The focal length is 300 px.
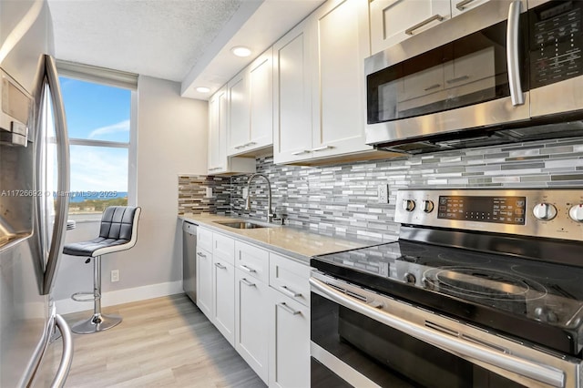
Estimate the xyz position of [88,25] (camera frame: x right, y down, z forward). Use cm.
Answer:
(-154, -128, 228)

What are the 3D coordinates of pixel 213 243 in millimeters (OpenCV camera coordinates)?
(-624, 398, 2404)

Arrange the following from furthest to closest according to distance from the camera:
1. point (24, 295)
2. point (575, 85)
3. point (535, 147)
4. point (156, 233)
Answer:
point (156, 233)
point (535, 147)
point (575, 85)
point (24, 295)

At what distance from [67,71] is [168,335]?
2.67 meters

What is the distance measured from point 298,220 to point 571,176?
165 cm

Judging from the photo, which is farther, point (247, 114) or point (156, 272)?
point (156, 272)

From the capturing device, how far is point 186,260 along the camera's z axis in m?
3.23

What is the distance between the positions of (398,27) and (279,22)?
0.89 meters

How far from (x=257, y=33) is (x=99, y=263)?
2.35 meters

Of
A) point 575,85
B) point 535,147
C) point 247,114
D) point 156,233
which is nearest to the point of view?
point 575,85

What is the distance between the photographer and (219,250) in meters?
2.26

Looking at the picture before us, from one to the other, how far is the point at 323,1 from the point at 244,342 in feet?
6.74

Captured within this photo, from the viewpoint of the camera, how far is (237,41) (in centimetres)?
212

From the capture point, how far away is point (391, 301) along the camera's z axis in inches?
35.2

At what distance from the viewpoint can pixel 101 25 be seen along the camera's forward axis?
2.28m

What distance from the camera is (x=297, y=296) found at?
4.50 feet

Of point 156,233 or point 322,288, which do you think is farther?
point 156,233

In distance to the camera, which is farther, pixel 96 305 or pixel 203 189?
pixel 203 189

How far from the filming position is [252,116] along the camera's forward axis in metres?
2.43

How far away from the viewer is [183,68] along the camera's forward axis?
3.05m

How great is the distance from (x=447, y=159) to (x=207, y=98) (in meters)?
2.88

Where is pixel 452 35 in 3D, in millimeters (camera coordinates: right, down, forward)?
(567, -558, 1060)

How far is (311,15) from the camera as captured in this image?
1.75m
